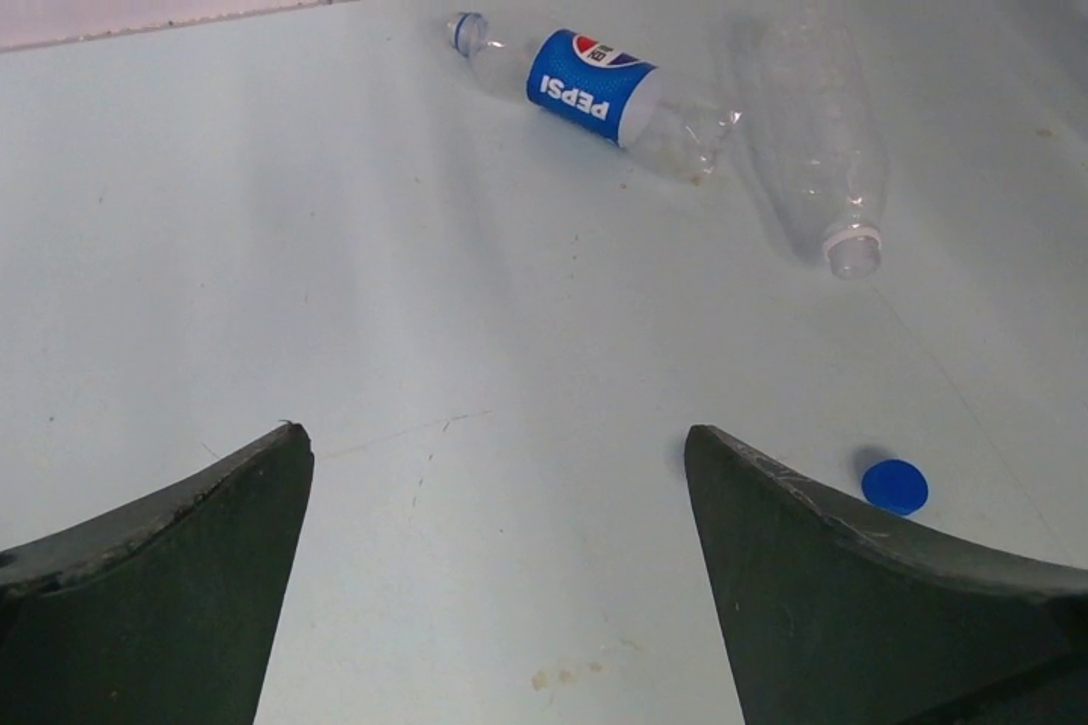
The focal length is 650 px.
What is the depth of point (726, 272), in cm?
42.4
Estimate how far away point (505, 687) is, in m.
0.315
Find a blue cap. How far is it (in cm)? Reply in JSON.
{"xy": [896, 491], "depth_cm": 35.1}
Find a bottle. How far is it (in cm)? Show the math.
Position in the image: (661, 114)
Opposite edges: (571, 120), (603, 45)
Apparent span = sqrt((603 - 571)^2 + (120 - 45)^2) = 82 px
Actual span: about 5.3 cm
Distance = focal length * actual span / apparent span = 650 * 5.3 / 82 = 42.0 cm
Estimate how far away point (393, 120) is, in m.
0.486
